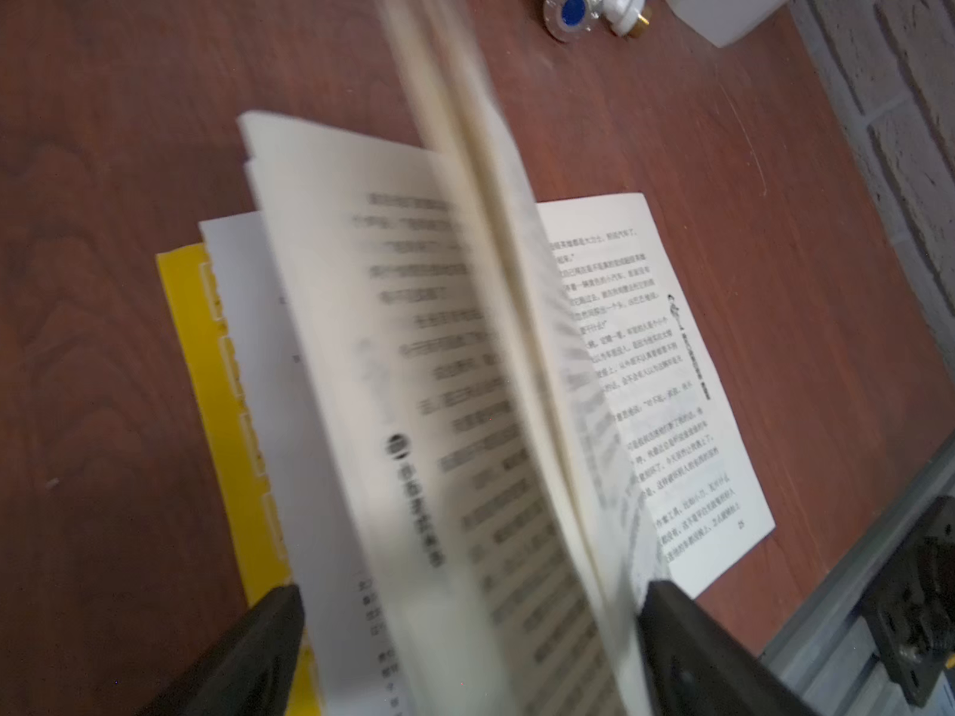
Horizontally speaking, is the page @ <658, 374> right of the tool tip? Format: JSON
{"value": true}

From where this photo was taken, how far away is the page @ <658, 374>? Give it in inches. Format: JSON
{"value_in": 9.3}

